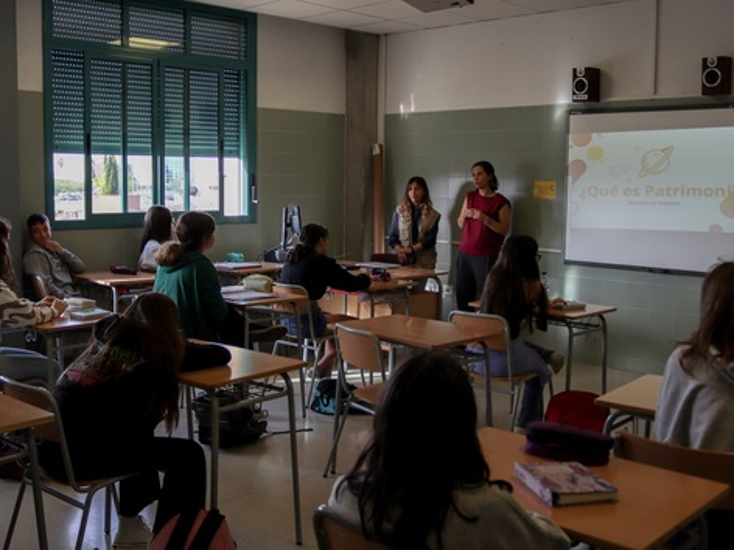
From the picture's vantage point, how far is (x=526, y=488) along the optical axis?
2236 millimetres

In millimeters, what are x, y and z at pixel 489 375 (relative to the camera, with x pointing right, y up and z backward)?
(620, -510, -4505)

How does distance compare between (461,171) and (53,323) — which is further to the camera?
(461,171)

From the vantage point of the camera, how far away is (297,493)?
3.70 m

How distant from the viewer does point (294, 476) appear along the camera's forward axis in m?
3.70

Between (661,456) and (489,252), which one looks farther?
(489,252)

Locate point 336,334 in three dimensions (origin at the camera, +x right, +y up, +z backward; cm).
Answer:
(-16, -31, -450)

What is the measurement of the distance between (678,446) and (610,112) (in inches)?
197

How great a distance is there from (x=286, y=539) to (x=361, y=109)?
18.9 feet

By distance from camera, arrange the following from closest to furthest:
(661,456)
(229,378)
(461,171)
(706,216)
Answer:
1. (661,456)
2. (229,378)
3. (706,216)
4. (461,171)

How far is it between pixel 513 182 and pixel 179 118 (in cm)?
295

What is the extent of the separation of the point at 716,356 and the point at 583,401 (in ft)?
5.34

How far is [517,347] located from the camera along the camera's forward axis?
480 centimetres

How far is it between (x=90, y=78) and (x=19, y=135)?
2.54 ft

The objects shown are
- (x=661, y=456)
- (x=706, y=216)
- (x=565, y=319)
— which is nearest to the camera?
(x=661, y=456)

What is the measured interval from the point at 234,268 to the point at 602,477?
16.7ft

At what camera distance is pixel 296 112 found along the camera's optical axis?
27.3 ft

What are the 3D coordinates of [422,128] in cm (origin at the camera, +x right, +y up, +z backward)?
(53, 141, -846)

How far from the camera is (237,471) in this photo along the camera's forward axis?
454 centimetres

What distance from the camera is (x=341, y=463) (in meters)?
4.70

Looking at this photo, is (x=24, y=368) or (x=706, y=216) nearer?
(x=24, y=368)

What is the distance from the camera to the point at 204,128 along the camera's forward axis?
764 centimetres

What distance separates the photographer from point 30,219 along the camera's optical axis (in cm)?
632
